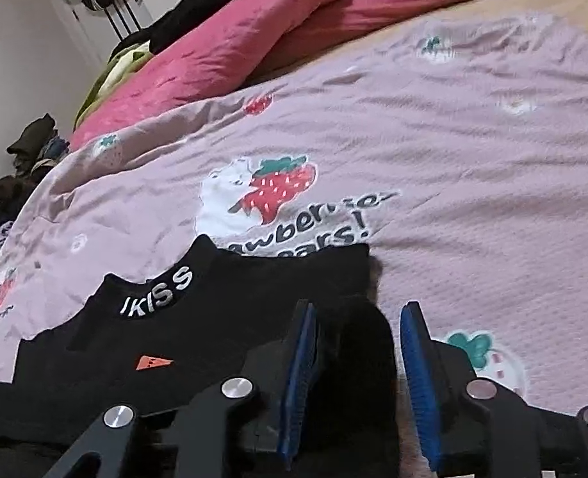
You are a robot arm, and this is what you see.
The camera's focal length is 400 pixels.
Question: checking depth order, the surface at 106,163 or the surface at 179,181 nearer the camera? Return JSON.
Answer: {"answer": "surface at 179,181"}

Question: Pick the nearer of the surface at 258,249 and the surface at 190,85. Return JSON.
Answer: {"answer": "surface at 258,249"}

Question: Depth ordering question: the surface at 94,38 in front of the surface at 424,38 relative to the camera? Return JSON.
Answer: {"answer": false}

